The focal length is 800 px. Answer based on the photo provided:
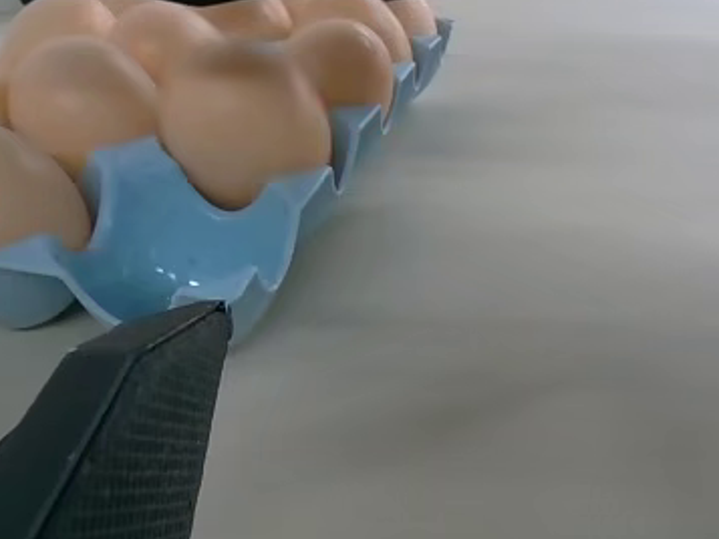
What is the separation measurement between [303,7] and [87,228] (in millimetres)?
133

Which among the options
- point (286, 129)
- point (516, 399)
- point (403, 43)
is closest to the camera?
point (516, 399)

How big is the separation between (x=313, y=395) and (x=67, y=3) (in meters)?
0.154

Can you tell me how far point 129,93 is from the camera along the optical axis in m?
0.206

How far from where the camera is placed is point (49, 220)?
177mm

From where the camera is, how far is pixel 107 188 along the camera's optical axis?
182 mm

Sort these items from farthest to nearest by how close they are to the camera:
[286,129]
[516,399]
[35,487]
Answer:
[286,129] > [516,399] > [35,487]

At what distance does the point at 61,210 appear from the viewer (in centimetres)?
17.8

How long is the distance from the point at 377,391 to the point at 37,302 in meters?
0.077

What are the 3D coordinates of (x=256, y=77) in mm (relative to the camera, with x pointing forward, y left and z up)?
(196, 24, 46)

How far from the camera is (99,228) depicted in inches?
7.08

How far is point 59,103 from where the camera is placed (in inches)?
7.84

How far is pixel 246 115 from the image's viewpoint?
194 millimetres

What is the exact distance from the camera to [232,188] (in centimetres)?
19.2

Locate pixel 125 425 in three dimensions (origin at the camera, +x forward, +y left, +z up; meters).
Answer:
(0.072, 0.020, -0.014)

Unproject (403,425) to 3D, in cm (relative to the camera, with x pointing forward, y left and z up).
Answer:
(15.5, -0.9, -3.0)

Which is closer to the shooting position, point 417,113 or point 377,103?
point 377,103

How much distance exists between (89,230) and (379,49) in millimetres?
97

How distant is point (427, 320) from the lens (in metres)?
0.188

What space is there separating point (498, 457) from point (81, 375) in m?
0.090

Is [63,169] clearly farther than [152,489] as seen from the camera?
Yes

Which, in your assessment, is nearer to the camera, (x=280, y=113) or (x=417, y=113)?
(x=280, y=113)

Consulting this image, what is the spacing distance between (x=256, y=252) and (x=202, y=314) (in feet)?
0.284
